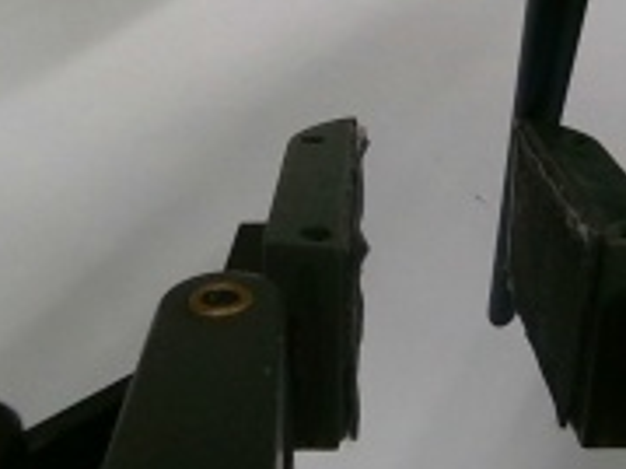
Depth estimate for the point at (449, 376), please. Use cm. 21.0 centimetres
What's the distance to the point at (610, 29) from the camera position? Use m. 0.320 metres
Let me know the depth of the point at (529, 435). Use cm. 20.8 centimetres
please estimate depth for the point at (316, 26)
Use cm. 26.4 centimetres
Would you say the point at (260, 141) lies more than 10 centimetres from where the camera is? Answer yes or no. yes
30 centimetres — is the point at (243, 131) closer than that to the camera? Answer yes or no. yes
